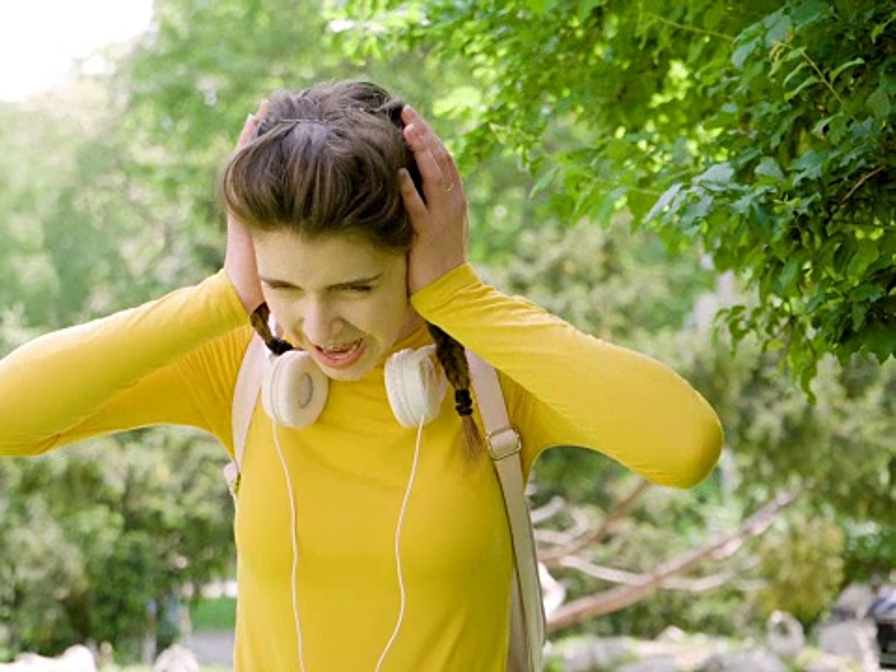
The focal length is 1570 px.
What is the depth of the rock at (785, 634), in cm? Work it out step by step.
Endpoints: (786, 611), (786, 658)
Real size ≈ 30.3 cm
Apparent size = 658 - 611 = 47 px
Distance = focal length · real size / apparent size = 1570 · 30.3 / 47 = 1012.1 cm
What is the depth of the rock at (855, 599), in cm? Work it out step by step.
Endpoints: (829, 616), (875, 590)
Real size ≈ 36.8 cm
Apparent size = √((875 - 829)² + (616 - 590)²) = 53 px
Distance = focal length · real size / apparent size = 1570 · 36.8 / 53 = 1090.1 cm
